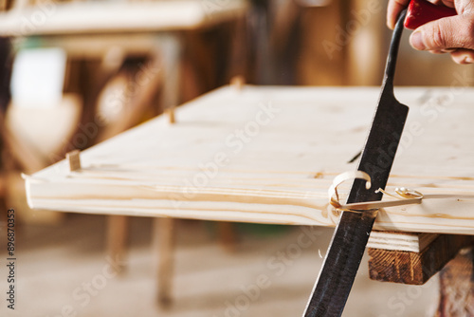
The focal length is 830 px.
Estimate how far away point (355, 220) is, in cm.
116.6
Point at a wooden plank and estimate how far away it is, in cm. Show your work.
Pixel: (400, 240)
Endpoints: (369, 240), (435, 238)
Size in pixels = √((435 - 369)² + (240 - 238)²) = 66 px
True size ≈ 9.5 cm
Depth = focal length · true size / size in pixels = 830 · 9.5 / 66 = 119.5 cm
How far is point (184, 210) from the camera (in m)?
1.251
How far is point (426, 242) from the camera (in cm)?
120.8
